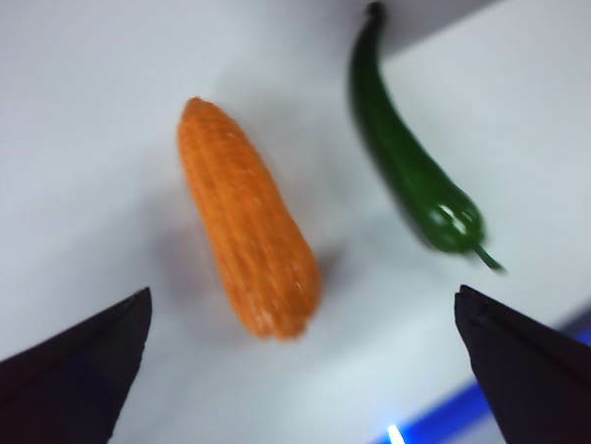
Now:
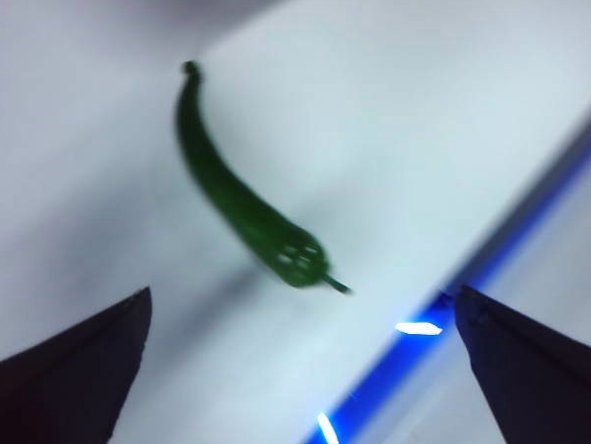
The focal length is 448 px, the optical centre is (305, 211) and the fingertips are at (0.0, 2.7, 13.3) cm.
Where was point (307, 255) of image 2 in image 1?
[463, 221]
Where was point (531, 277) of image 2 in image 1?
out of view
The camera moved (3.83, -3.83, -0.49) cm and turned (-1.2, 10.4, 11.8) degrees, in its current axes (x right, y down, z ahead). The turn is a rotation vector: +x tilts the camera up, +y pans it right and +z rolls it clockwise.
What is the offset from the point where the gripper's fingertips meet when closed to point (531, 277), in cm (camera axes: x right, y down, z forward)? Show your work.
In image 1: out of view, so can't triangulate
Depth by eye ≈ 31.4 cm
Right of the camera = (x - centre x) · depth / focal length = (531 - 305) · 31.4 / 448 = 15.8 cm
Down from the camera = (y - centre y) · depth / focal length = (277 - 211) · 31.4 / 448 = 4.6 cm
From the fingertips = (right, down, depth) - fingertips = (15.8, 4.6, 31.4) - (0.0, 2.7, 13.3) = (15.8, 1.9, 18.1) cm
Between the fingers? no
